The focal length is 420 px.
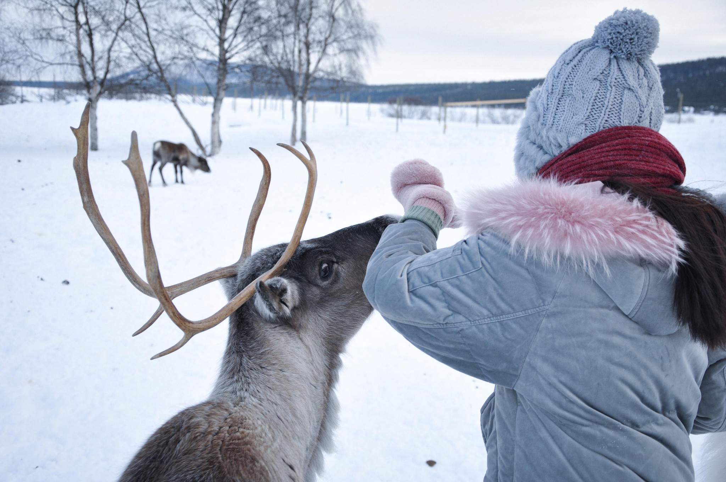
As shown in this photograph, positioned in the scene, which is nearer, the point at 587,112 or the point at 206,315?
the point at 587,112

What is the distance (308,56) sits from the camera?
1553 cm

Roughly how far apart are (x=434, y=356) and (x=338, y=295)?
3.12 ft

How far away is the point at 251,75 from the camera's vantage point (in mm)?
14516

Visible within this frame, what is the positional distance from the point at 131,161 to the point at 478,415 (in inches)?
122

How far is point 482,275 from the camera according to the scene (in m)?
1.00

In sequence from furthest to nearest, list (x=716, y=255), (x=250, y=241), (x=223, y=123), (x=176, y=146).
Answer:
(x=223, y=123)
(x=176, y=146)
(x=250, y=241)
(x=716, y=255)

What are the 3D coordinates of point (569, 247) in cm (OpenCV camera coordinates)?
(46, 1, 93)

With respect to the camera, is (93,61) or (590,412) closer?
(590,412)

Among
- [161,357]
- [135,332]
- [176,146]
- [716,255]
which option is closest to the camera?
[716,255]

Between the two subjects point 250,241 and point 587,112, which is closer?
point 587,112

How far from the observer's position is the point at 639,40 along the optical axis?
3.42 ft

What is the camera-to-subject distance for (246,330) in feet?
6.14

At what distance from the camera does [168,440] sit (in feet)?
4.99

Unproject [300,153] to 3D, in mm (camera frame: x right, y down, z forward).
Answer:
(-297, -415, 1981)

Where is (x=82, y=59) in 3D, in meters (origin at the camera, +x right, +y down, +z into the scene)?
(-8.60, -5.58, 12.87)

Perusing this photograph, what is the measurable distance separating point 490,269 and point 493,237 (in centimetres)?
9

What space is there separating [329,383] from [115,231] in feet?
20.1

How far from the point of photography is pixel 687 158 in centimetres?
1131

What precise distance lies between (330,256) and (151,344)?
120 inches

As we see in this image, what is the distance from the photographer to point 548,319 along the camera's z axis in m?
0.95

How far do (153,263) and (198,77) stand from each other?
49.4 feet

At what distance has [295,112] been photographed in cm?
1596
